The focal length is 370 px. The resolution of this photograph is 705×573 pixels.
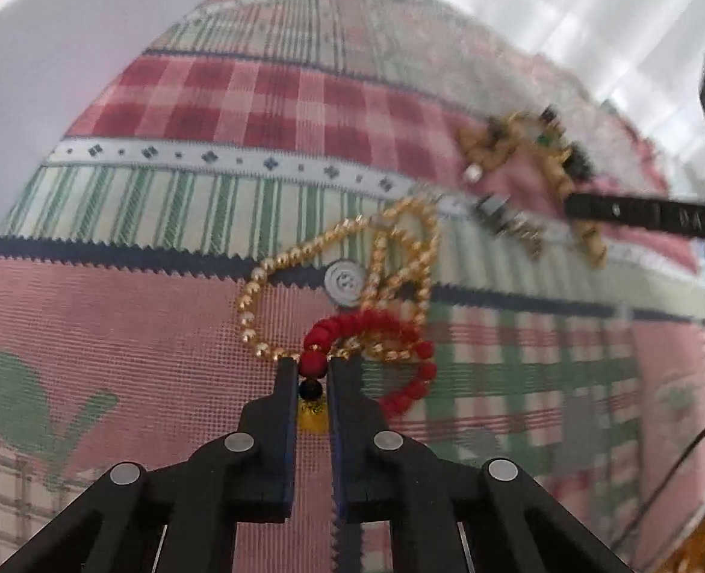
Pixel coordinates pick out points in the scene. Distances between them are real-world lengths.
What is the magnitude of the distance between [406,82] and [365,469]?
0.278 metres

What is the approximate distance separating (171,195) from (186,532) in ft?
0.506

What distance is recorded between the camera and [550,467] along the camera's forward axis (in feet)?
0.573

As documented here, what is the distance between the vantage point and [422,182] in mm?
218

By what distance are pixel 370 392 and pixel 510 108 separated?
0.989 feet

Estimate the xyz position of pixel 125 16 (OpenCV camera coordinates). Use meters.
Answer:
(-0.131, -0.163, 0.148)

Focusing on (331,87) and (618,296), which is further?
(618,296)

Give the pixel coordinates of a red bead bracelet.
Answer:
(375, 327)

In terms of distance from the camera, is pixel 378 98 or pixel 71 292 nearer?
pixel 71 292

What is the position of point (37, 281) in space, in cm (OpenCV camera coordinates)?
(-13.8, -0.1, 12.1)

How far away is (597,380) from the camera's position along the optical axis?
0.694ft

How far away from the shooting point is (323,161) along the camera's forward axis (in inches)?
7.76

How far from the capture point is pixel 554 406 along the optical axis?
0.191m

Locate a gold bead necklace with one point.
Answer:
[372,261]

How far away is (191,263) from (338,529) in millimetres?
130

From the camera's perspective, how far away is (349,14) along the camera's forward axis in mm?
287

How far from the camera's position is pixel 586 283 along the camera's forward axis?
242mm

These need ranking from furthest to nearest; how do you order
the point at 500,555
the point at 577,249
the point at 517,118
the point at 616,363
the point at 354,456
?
1. the point at 517,118
2. the point at 577,249
3. the point at 616,363
4. the point at 354,456
5. the point at 500,555

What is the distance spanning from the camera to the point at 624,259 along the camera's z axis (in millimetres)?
282
